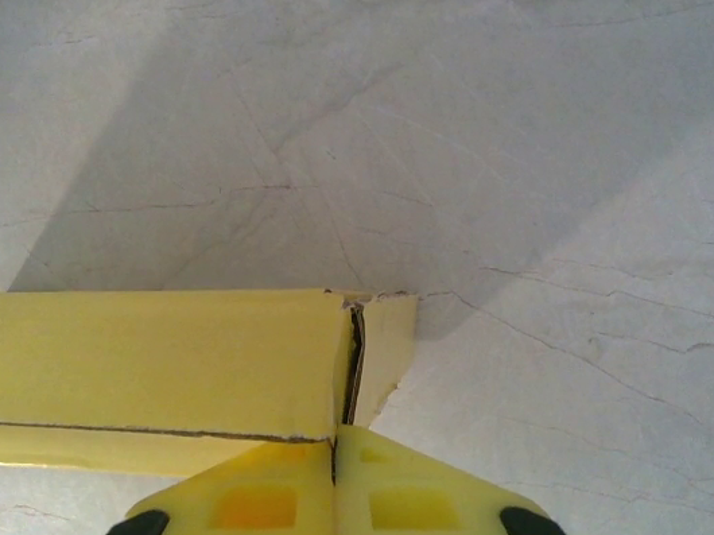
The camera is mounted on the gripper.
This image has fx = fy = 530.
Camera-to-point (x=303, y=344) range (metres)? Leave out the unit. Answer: 0.10
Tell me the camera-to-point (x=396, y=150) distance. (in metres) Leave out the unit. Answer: 0.22
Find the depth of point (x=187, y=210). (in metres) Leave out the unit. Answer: 0.24
